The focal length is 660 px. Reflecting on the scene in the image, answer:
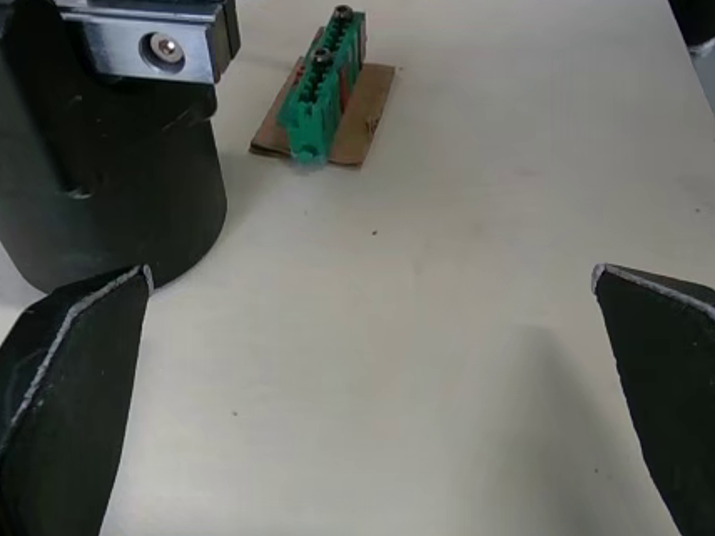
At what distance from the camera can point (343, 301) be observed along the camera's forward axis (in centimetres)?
13.2

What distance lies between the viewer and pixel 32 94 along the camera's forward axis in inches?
3.30

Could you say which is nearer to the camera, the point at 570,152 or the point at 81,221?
the point at 81,221

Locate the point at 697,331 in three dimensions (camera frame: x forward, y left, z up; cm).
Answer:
(7.9, -4.0, -0.7)

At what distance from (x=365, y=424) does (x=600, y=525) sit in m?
0.039

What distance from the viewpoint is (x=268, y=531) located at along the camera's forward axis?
103mm

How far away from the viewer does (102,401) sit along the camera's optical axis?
82 mm

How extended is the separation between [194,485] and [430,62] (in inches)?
5.09

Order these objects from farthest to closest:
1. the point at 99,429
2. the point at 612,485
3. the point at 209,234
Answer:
the point at 209,234, the point at 612,485, the point at 99,429

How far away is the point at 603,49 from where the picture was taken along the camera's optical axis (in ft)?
0.606

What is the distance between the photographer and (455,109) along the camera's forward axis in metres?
0.170

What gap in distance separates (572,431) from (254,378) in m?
0.056

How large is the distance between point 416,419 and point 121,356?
51mm

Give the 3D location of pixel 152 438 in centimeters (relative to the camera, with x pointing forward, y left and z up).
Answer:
(11.4, 3.5, -2.9)

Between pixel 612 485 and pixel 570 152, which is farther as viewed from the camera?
pixel 570 152

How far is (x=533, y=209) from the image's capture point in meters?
0.146

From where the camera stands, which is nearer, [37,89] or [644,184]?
[37,89]

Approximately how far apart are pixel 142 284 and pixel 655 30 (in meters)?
0.166

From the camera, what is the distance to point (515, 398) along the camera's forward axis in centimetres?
11.7

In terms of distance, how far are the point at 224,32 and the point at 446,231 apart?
70mm

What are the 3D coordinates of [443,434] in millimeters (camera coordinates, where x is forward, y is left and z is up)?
(113, -14, -28)

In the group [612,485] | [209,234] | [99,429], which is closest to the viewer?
[99,429]

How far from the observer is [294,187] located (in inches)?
6.08
